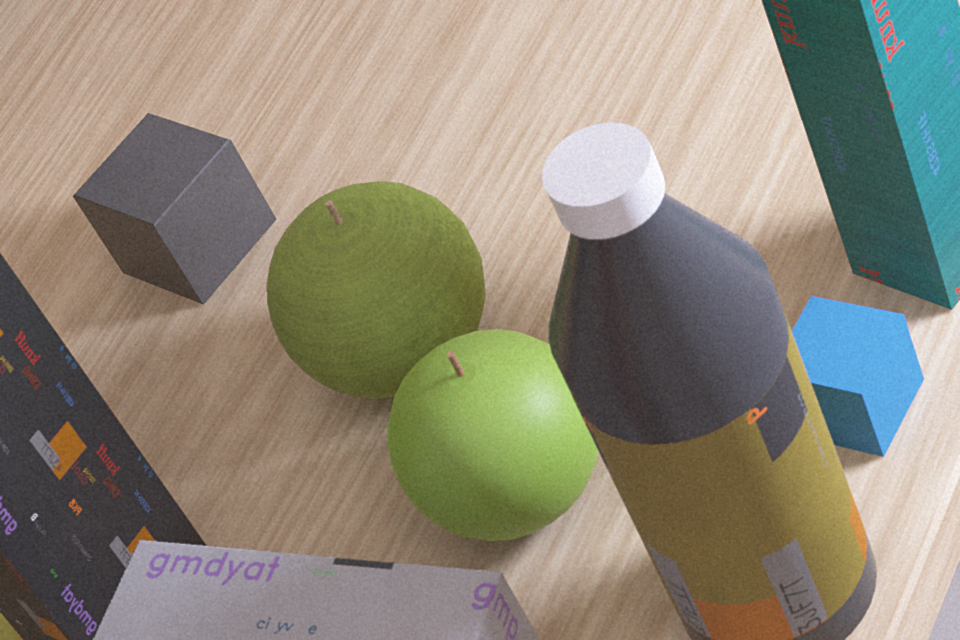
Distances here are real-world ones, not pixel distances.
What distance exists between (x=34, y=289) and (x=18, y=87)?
5.28 inches

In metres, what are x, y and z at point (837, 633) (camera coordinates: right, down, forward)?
(0.111, 0.097, 0.754)

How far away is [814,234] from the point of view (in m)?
0.874

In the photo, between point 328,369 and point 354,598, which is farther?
point 328,369

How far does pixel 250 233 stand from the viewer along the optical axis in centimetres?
96.6

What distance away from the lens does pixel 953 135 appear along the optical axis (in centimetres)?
79.3

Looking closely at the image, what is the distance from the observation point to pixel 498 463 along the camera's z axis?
2.570ft

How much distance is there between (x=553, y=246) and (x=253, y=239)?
0.424 feet

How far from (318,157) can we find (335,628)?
31.3 centimetres

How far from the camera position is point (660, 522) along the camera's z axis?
0.712m

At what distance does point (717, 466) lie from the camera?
685mm

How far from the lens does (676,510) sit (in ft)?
2.303

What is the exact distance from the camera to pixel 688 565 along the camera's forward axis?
0.725 meters

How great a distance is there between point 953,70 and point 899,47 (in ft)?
0.118

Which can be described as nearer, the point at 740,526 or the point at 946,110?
the point at 740,526

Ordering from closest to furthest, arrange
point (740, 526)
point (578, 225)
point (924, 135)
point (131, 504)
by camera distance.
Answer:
point (578, 225)
point (740, 526)
point (924, 135)
point (131, 504)

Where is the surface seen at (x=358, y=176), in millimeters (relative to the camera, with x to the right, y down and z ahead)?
(-49, -57, 977)
